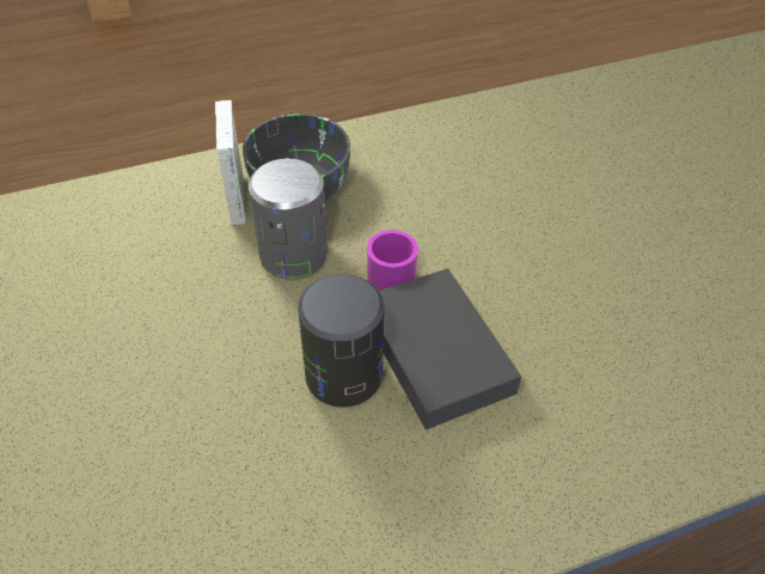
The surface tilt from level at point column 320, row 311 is 0 degrees.
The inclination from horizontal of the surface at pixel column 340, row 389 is 90 degrees.
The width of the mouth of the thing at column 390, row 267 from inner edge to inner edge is 4.3 centimeters.
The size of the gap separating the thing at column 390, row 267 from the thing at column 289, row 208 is 4.8 centimeters.
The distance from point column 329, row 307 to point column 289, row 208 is 13.3 centimeters.
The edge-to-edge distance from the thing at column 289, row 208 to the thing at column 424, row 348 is 7.4 centimeters.
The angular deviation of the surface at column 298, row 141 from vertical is 19 degrees.
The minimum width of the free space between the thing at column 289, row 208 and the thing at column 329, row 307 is 9.4 centimeters.
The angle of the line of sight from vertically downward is 41 degrees.
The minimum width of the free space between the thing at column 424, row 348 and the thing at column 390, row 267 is 0.5 centimeters.
